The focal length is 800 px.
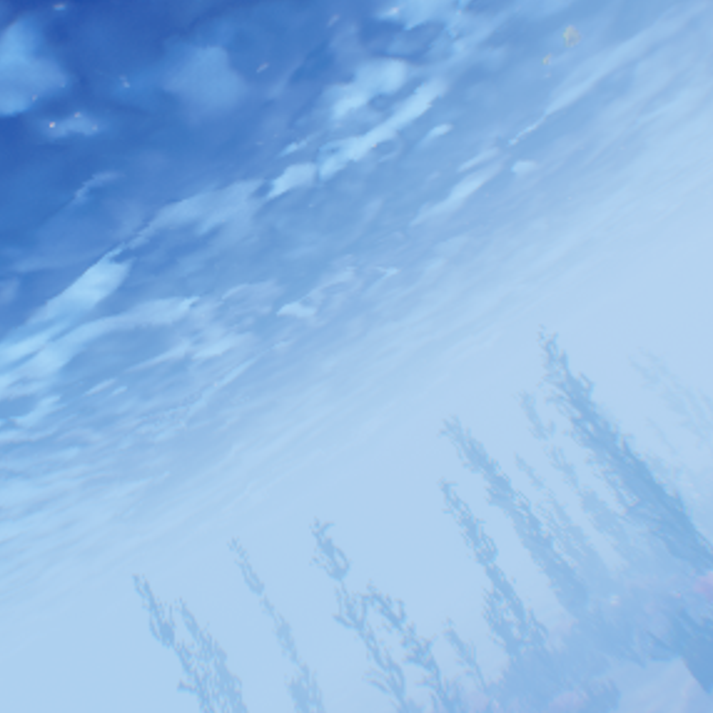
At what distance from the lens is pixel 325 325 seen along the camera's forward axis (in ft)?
94.2

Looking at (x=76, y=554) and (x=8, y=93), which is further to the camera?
(x=76, y=554)

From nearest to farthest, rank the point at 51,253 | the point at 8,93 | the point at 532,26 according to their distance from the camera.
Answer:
the point at 8,93 < the point at 51,253 < the point at 532,26

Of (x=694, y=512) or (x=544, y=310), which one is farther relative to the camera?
(x=544, y=310)

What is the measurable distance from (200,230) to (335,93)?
3.97 metres

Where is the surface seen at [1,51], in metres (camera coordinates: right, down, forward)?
(-3.96, -3.40, 7.96)

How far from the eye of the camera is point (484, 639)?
40691 mm

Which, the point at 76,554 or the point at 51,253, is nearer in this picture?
the point at 51,253

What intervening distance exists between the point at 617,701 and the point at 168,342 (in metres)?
14.7

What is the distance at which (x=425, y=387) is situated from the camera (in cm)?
6557

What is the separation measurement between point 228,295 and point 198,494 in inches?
1276

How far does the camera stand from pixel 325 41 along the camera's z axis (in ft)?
38.7

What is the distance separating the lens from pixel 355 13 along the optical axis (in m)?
11.6

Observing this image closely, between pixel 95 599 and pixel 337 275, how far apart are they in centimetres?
6278

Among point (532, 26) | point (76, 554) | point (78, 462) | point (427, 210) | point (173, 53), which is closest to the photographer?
point (173, 53)

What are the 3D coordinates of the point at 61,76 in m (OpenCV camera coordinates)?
(-3.61, -3.43, 8.93)

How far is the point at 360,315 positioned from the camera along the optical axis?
3035 centimetres

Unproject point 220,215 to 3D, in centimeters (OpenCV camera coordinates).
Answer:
(-270, -280, 1538)

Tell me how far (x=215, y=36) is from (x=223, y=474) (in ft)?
132

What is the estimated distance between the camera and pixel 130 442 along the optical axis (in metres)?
28.4

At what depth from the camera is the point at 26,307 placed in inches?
557

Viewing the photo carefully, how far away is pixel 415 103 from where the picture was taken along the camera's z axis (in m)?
15.9

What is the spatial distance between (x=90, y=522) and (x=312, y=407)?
12780 millimetres
